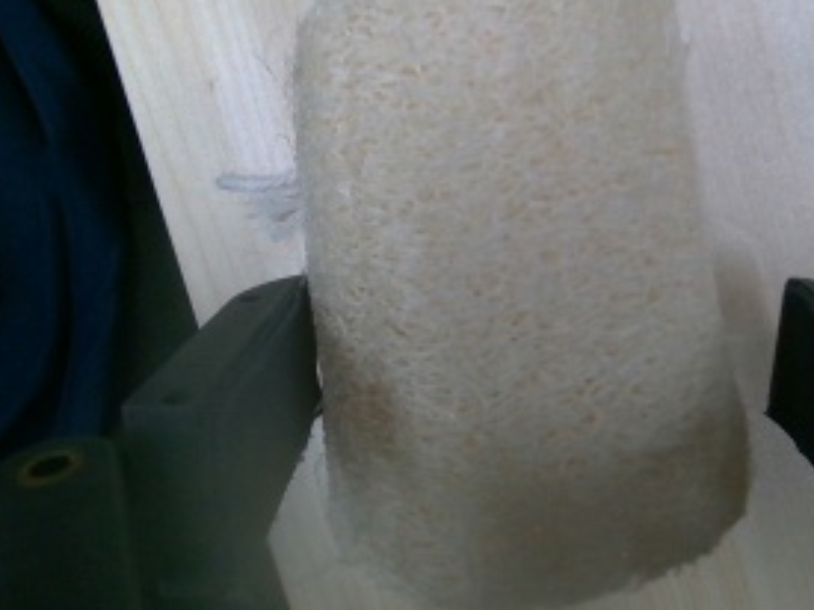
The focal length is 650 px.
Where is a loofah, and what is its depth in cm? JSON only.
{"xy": [513, 288], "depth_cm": 7.1}
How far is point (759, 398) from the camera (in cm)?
12.7
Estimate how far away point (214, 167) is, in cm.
15.2
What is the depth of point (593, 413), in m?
0.072
